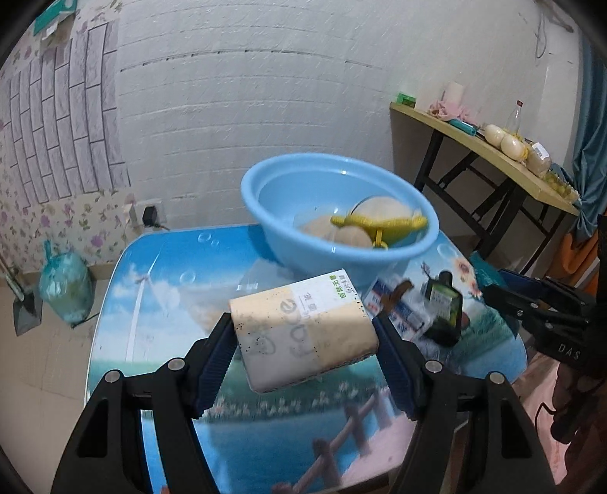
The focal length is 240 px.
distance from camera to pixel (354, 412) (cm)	17
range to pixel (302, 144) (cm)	73
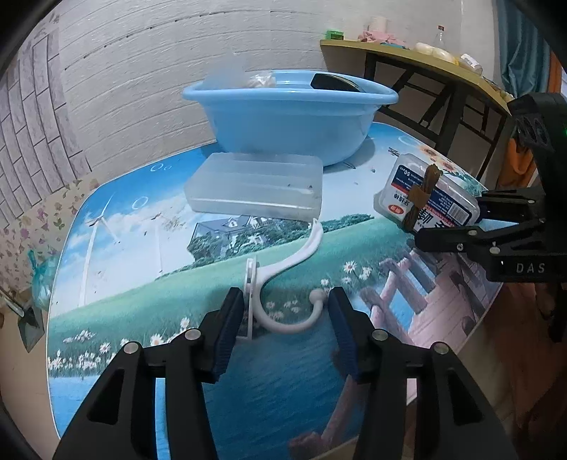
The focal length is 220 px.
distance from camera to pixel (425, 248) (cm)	14
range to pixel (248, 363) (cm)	10
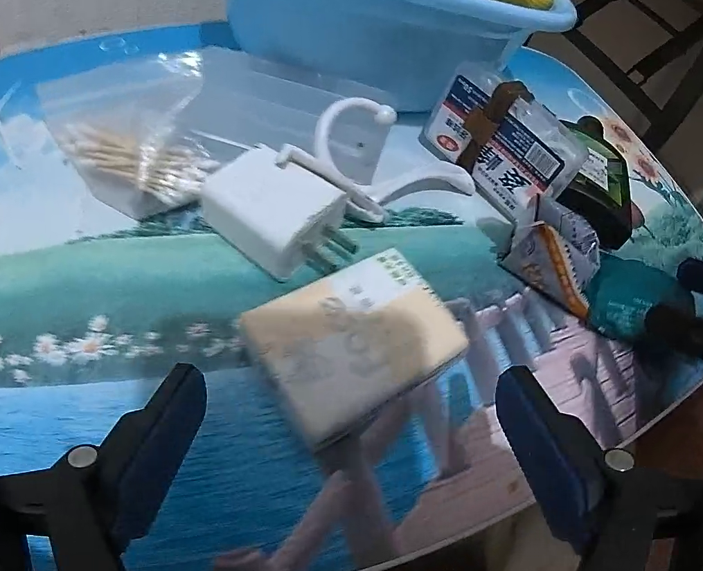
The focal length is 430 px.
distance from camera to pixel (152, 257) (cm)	16
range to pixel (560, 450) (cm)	7
